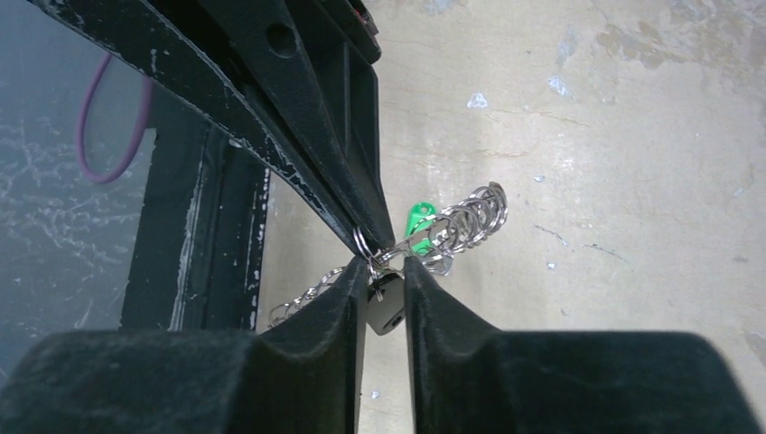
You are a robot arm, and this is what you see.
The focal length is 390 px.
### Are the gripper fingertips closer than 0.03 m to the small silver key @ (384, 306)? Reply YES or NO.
YES.

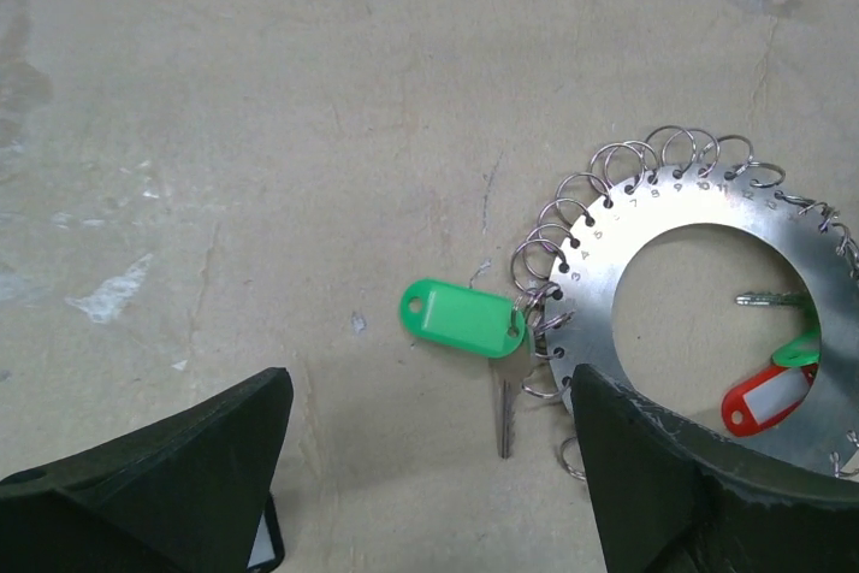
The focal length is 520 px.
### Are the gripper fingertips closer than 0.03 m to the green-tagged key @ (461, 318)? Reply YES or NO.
NO.

